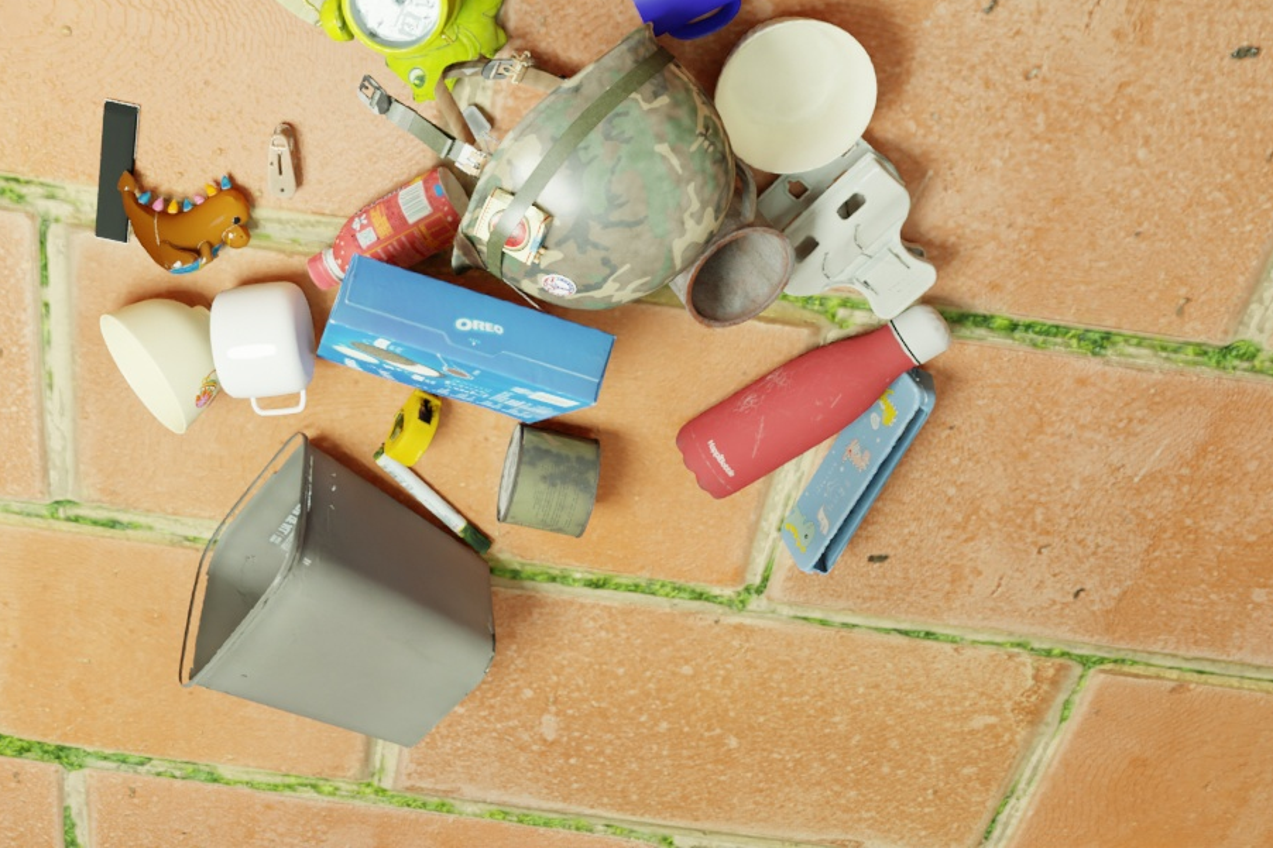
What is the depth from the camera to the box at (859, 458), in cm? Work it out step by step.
Opposite edges: (920, 367), (796, 563)
Real size across the view: about 20.1 cm
Size in the image = sqrt((920 - 796)^2 + (563 - 367)^2) = 232 px
Focal length: about 1300 px
Depth = focal length * real size / size in the image = 1300 * 20.1 / 232 = 112.6 cm
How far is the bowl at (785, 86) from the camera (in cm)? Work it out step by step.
Opposite edges: (713, 95), (877, 95)
Real size across the view: about 12.1 cm
Size in the image = 877 - 713 = 164 px
Depth = focal length * real size / size in the image = 1300 * 12.1 / 164 = 95.9 cm
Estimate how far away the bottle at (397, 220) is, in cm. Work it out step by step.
Opposite edges: (311, 278), (466, 194)
Real size across the view: about 14.2 cm
Size in the image = sqrt((466 - 311)^2 + (278 - 194)^2) = 176 px
Depth = focal length * real size / size in the image = 1300 * 14.2 / 176 = 104.9 cm
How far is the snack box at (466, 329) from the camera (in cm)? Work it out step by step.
Opposite edges: (332, 305), (601, 388)
Real size across the view: about 21.8 cm
Size in the image = sqrt((601 - 332)^2 + (388 - 305)^2) = 282 px
Depth = focal length * real size / size in the image = 1300 * 21.8 / 282 = 100.5 cm
